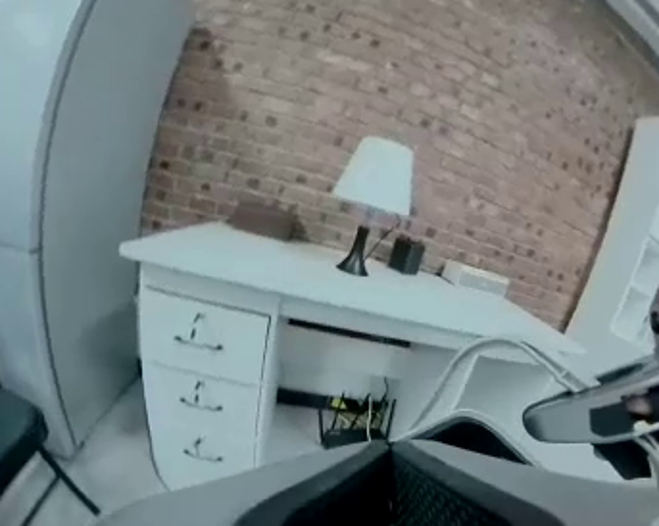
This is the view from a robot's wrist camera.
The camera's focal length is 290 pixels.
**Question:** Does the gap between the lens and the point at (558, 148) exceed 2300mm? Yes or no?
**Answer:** no

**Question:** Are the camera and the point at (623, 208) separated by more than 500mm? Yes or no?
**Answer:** yes

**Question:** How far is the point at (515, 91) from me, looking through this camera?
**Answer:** The range from the camera to the point at (515, 91) is 1028mm.

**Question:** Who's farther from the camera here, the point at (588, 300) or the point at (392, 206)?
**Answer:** Comparing the point at (588, 300) with the point at (392, 206), the object at greater depth is the point at (588, 300).

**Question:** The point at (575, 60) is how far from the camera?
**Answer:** The range from the camera to the point at (575, 60) is 975mm.

